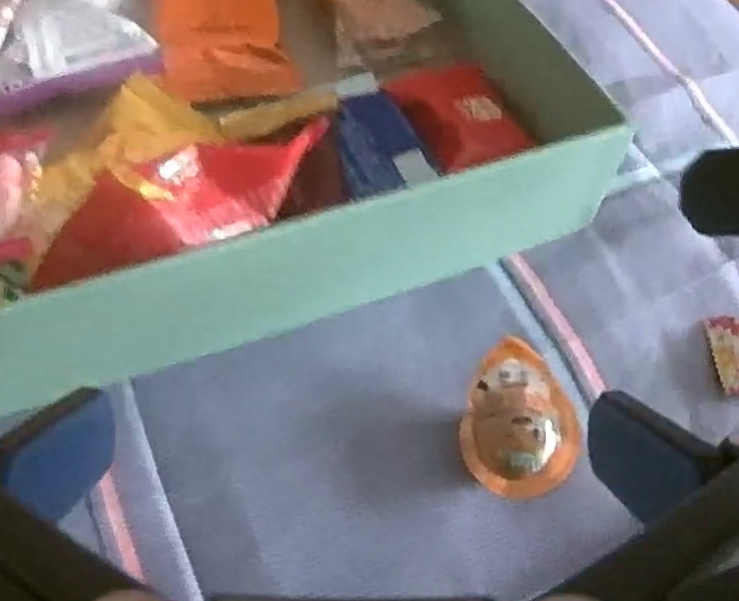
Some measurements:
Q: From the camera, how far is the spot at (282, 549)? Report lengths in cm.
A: 22 centimeters
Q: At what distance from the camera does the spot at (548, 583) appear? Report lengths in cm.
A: 22 centimeters
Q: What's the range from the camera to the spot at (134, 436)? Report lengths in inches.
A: 9 inches
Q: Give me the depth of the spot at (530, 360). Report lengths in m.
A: 0.24 meters
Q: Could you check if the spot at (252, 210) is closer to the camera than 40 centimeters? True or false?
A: True
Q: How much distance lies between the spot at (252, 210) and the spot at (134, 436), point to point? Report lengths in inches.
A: 3 inches
